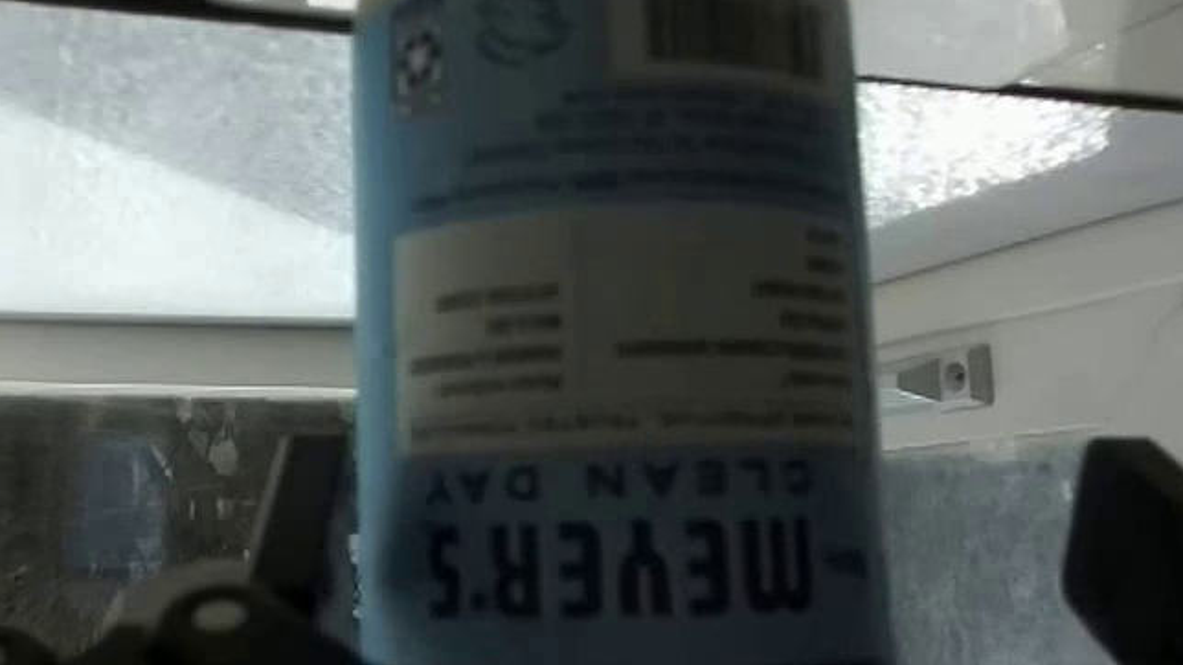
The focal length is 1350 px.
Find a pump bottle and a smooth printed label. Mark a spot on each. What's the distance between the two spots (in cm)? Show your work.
Pump bottle: pixel (614, 219), depth ≈ 14.4 cm
Smooth printed label: pixel (614, 403), depth ≈ 14.0 cm
Difference across the image ≈ 1.9 cm
Depth difference = 14.4 - 14.0 = 0.4 cm
Straight-line distance = √(difference across the image² + depth difference²) = √(1.9² + 0.4²) = 1.9 cm
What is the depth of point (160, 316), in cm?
48.8
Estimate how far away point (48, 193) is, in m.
0.309
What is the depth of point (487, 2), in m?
0.152
